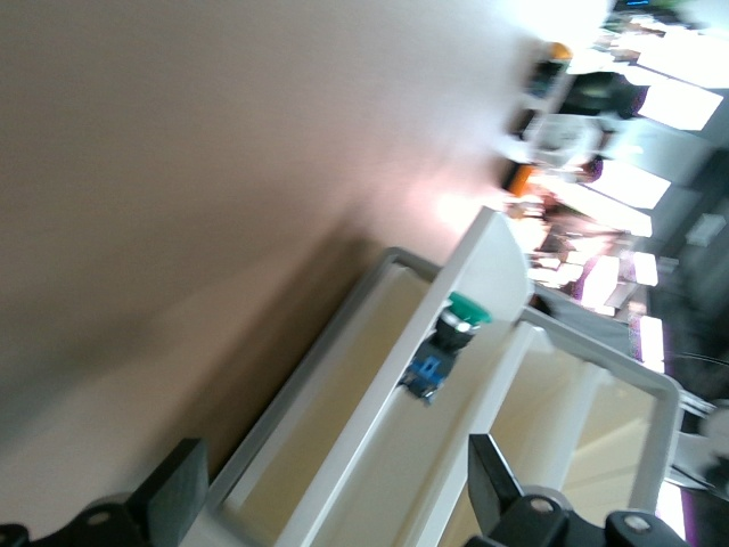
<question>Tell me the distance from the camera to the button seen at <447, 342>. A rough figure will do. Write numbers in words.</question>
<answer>thirty-three centimetres</answer>
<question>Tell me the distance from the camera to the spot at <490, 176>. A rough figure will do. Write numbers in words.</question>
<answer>eighty-five centimetres</answer>
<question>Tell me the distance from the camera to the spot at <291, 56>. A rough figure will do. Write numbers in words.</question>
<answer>eighteen centimetres</answer>
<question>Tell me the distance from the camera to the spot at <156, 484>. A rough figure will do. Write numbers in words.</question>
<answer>twelve centimetres</answer>
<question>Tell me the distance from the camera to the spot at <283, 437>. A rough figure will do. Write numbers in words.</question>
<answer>thirty-five centimetres</answer>
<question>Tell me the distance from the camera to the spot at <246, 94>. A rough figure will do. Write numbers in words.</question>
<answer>seventeen centimetres</answer>
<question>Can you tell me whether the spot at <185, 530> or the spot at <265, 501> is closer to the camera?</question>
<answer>the spot at <185, 530></answer>
